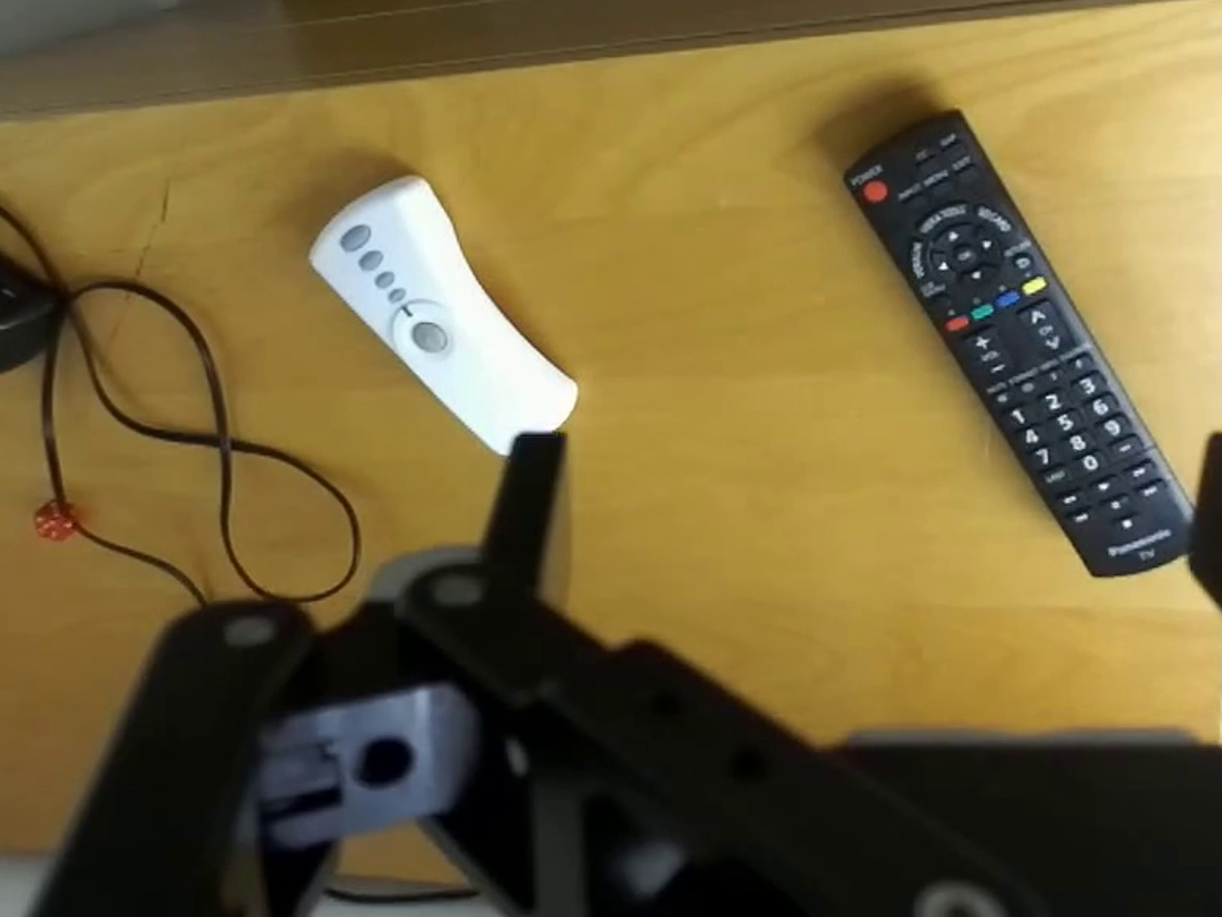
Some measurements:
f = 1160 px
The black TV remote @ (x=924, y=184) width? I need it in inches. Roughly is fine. approximately 2 inches
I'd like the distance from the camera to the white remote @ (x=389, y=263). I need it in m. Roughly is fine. approximately 0.49 metres
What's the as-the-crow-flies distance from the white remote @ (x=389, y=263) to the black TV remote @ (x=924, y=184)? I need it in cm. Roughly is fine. approximately 22 centimetres
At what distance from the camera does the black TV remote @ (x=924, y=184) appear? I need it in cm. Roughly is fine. approximately 44 centimetres
